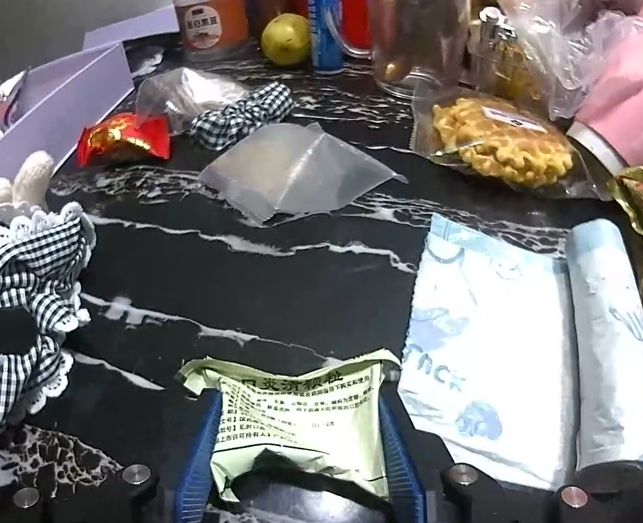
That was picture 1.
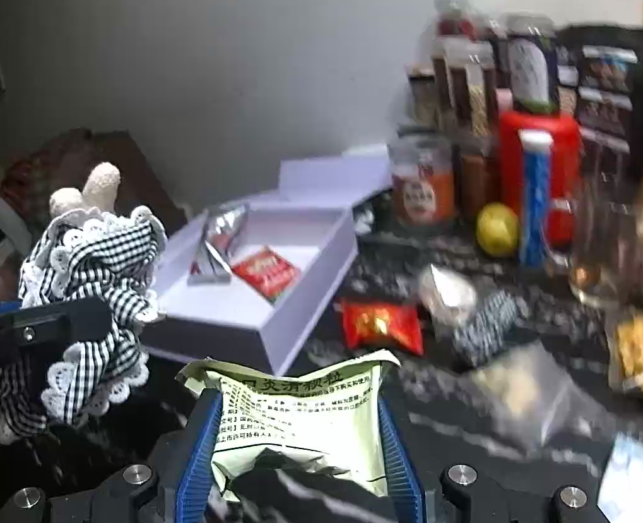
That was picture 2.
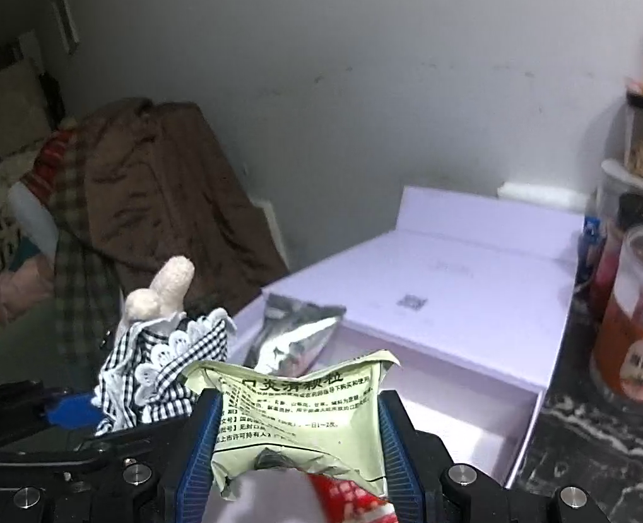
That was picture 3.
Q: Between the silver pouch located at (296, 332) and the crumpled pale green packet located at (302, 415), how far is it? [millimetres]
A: 139 mm
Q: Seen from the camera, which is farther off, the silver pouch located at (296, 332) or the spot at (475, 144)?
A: the spot at (475, 144)
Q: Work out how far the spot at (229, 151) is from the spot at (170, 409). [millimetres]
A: 819 mm
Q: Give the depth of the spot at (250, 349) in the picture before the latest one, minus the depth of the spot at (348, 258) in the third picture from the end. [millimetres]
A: 130 mm
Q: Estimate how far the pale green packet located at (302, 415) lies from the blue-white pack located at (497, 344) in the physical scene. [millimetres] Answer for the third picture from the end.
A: 80 mm
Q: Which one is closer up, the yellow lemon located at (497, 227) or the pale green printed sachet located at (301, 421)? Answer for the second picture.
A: the pale green printed sachet
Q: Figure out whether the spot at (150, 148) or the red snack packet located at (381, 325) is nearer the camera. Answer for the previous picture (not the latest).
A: the red snack packet located at (381, 325)
